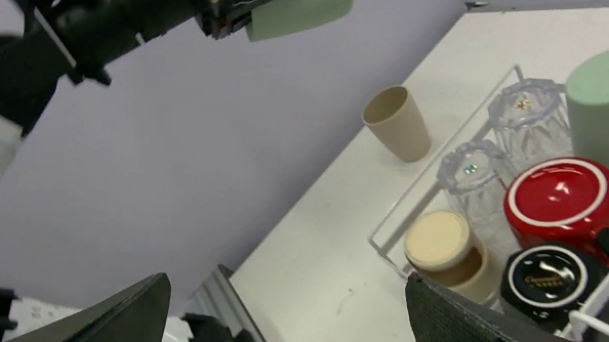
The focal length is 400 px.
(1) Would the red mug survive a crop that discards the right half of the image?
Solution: no
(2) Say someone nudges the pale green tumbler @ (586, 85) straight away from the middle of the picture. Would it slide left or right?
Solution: right
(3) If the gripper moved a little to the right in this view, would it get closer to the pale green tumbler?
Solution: yes
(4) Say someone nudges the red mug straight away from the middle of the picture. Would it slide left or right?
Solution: right
